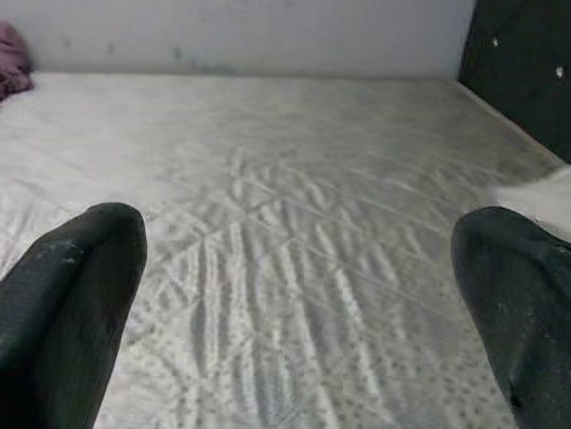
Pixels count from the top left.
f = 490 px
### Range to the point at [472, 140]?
It's 44.3 inches away.

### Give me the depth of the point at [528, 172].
Roughly 40.1 inches from the viewpoint.

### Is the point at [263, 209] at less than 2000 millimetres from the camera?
Yes

